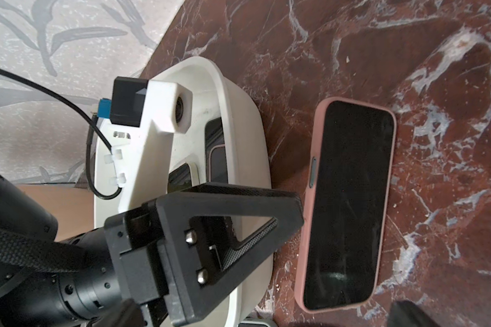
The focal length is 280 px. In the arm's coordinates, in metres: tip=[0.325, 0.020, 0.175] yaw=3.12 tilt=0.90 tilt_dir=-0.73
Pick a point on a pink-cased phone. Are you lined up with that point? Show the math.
Pink-cased phone: pixel (319, 120)
Going straight down, the gripper lands at: (416, 234)
Offset right in the picture ~ -0.050 m
Offset up in the picture ~ 0.082 m
Picture right, in the arm's axes = (cos(yaw), sin(yaw)) = (cos(3.12), sin(3.12)) = (-1.000, 0.022)
Picture up, in the arm's axes = (-sin(yaw), cos(yaw)) = (-0.022, -1.000)
Move = offset right * picture right + offset up * picture up = -0.050 * (-1.000, 0.022) + 0.082 * (-0.022, -1.000) = (0.048, -0.083) m
Goal = tip + move = (0.325, 0.020) + (0.048, -0.083) = (0.373, -0.063) m
Distance to move = sqrt(0.048**2 + (-0.083)**2) = 0.096 m
Lined up (within 0.02 m)? 0.096 >= 0.02, so no
